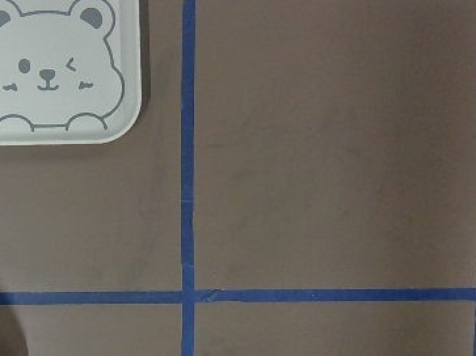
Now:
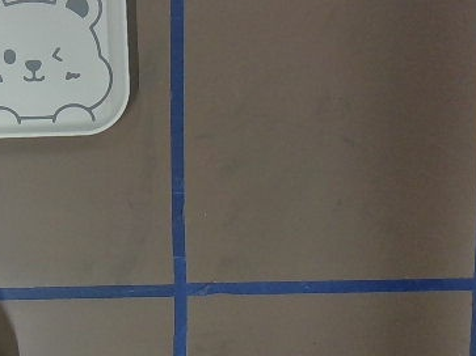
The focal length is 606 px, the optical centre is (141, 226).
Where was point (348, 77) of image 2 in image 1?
[355, 90]
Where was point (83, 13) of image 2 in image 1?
[97, 25]
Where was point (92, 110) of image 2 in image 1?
[104, 119]
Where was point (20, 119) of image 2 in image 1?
[33, 127]
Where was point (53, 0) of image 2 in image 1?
[67, 12]
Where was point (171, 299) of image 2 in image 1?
[179, 305]
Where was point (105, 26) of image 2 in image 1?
[118, 38]
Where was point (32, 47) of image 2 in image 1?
[46, 57]
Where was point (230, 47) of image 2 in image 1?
[240, 59]
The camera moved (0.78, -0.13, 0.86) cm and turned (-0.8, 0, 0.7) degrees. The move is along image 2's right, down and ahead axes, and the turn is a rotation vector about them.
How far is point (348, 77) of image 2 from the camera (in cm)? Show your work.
Same point in image 1: (355, 90)
Lens distortion: small
Corrected for the turn = (355, 90) rotated by (0.8, 0, -0.7) degrees = (354, 78)
Shift in x = 354 - 348 = 6 px, too small to triangulate
Depth: about 45.9 cm
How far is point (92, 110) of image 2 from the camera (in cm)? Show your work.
Same point in image 1: (104, 119)
Lens distortion: small
Corrected for the turn = (104, 119) rotated by (0.8, 0, -0.7) degrees = (103, 111)
Shift in x = 103 - 92 = 11 px
Pixels from centre = 103 - 141 = -38 px
Depth = (focal length * move right - pixels from centre * move ahead) / shift = (606 * 0.78 - (-38) * 0.86) / 11 = (472.68 - (-32.68)) / 11 = 505.36 / 11 = 45.9 cm
